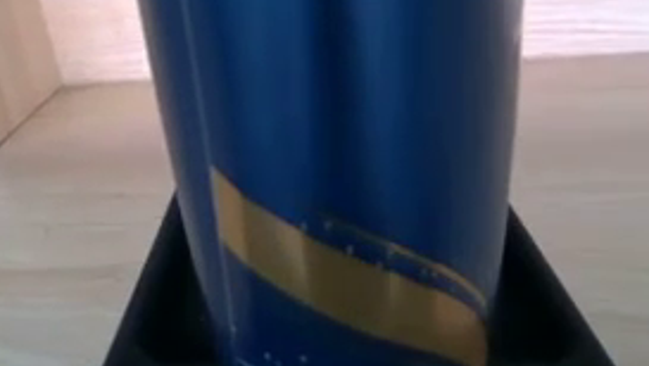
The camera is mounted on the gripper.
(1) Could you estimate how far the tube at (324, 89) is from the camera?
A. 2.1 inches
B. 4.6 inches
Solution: A. 2.1 inches
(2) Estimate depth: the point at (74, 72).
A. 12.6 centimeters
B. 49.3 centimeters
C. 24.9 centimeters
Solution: B. 49.3 centimeters
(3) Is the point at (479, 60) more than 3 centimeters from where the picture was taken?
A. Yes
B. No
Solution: A. Yes
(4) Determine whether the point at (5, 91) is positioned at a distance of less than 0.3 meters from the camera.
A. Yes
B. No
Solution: B. No
